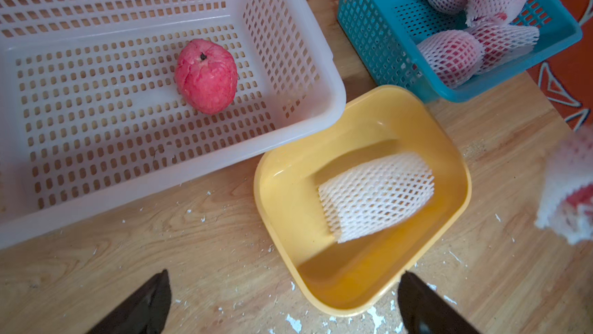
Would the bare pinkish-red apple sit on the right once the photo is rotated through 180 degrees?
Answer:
yes
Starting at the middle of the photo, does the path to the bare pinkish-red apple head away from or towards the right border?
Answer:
away from
